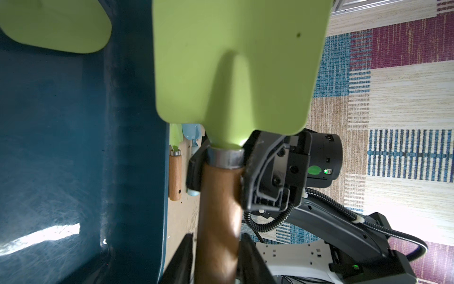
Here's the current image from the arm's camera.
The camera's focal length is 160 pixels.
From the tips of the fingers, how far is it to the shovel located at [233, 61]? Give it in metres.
About 0.085 metres.
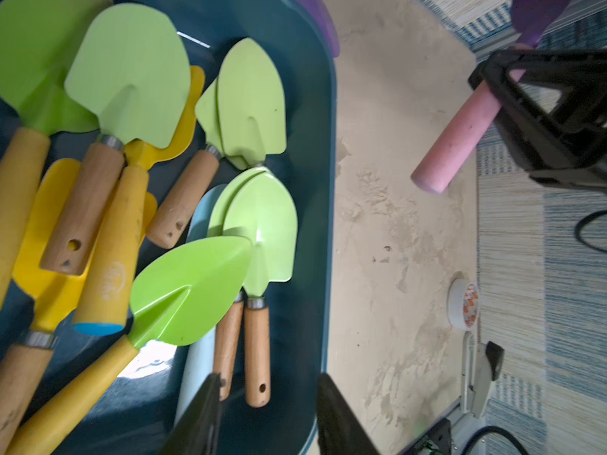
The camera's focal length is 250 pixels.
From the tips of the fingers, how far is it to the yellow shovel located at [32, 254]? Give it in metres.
About 0.166 metres.
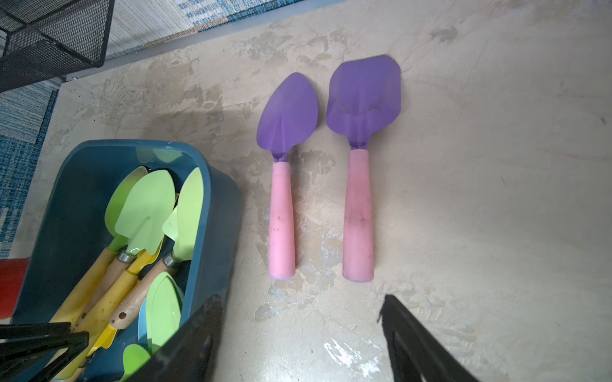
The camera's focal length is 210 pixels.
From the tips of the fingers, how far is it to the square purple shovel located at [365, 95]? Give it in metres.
About 0.172 metres.
